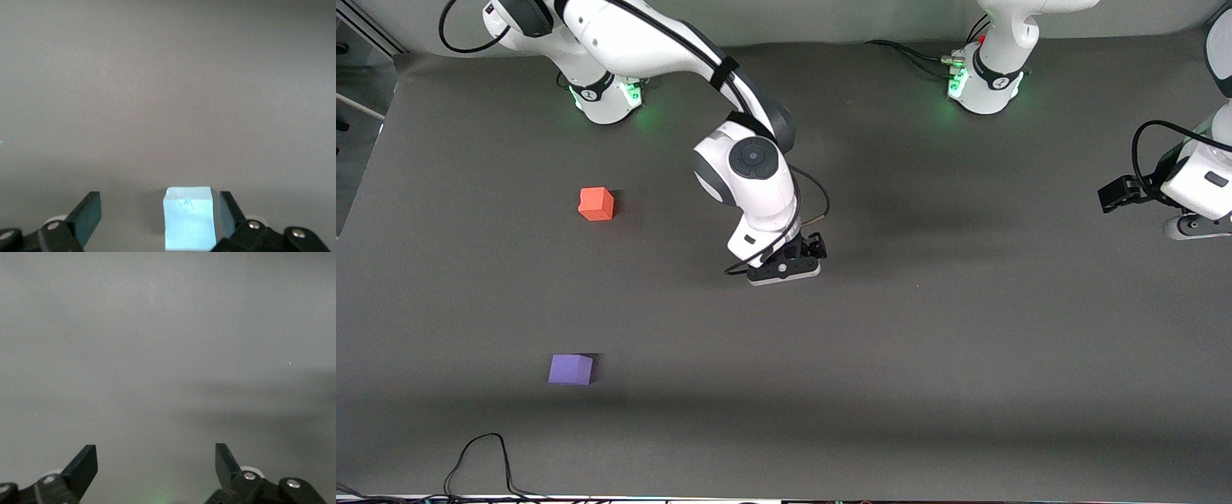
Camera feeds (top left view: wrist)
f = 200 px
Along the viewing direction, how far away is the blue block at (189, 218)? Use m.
0.232 m
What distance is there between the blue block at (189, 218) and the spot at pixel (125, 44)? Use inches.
10.2 in
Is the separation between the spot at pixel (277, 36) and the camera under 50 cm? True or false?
true
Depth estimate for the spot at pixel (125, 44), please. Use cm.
31.0 cm
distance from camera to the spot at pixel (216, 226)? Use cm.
29.2 cm
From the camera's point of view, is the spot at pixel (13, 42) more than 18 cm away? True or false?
true
